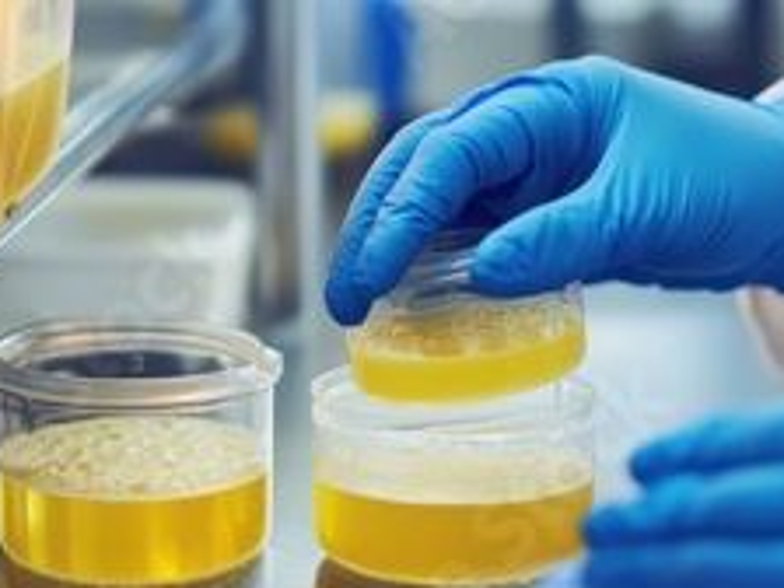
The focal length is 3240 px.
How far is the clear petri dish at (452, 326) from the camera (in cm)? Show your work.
Opposite edges: (347, 331), (586, 331)
Actual size ≈ 5.5 cm
Size in pixels = 586 − 347 = 239 px
Depth = focal length × actual size ÷ size in pixels = 3240 × 5.5 ÷ 239 = 74.6 cm
